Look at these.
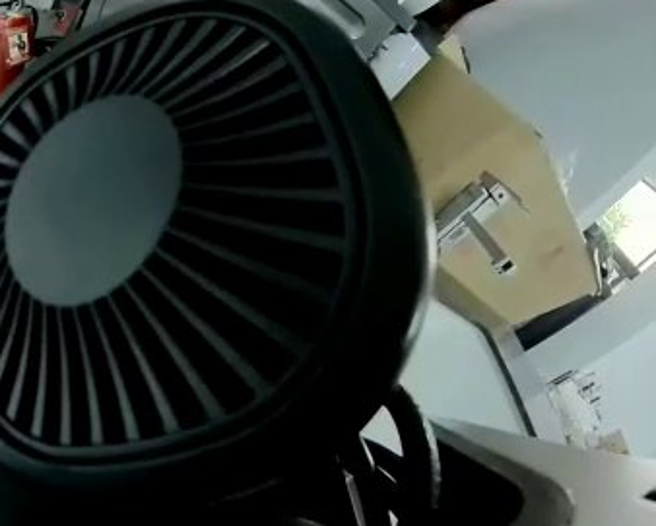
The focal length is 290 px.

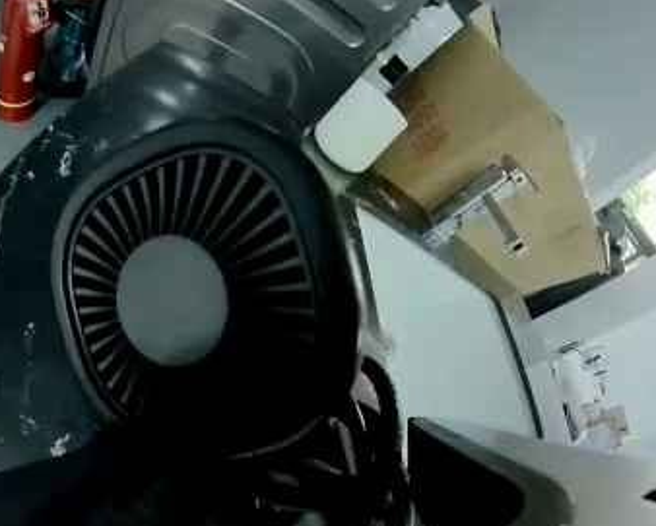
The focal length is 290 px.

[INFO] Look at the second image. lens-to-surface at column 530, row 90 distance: 45 cm
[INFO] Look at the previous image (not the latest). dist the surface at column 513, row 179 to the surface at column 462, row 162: 9 cm
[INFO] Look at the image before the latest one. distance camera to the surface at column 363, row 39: 49 cm
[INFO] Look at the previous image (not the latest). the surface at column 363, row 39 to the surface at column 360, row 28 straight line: 2 cm
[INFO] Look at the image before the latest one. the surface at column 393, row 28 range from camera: 48 cm
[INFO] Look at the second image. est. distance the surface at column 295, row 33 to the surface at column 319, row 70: 9 cm
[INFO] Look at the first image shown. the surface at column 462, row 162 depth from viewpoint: 50 cm
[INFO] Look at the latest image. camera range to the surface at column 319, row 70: 55 cm
